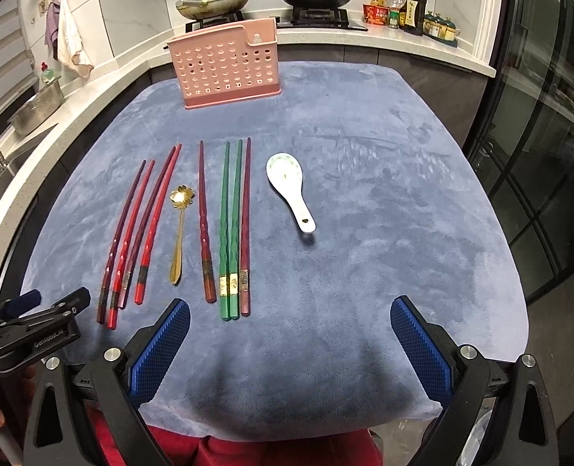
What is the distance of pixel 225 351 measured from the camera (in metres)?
0.177

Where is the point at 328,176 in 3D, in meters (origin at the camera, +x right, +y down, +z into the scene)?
(0.047, -0.065, 0.277)

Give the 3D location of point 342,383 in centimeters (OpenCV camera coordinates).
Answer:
(4.0, 11.1, 15.7)

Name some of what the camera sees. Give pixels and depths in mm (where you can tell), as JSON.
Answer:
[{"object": "pink perforated utensil holder", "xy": [225, 66], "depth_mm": 345}, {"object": "dark red chopstick", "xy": [204, 223], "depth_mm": 245}, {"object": "gold spoon", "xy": [177, 238], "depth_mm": 241}, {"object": "blue-grey cloth", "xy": [370, 202], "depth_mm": 251}, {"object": "glass door", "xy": [550, 162]}, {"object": "white ceramic spoon", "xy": [291, 191], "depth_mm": 253}]

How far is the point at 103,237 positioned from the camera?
0.818 feet

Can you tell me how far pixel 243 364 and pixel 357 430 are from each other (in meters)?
0.102

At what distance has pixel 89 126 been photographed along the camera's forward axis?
0.429 m

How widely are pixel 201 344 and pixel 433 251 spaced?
22.8 cm

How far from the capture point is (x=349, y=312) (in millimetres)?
189

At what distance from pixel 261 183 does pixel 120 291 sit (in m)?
0.195

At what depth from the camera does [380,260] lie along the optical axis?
214 mm

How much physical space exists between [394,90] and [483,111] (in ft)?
2.459

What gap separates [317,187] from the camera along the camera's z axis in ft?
0.879

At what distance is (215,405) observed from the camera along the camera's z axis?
0.151 m

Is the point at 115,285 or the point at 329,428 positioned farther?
the point at 115,285

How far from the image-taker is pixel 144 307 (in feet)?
0.657

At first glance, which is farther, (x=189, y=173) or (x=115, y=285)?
(x=189, y=173)
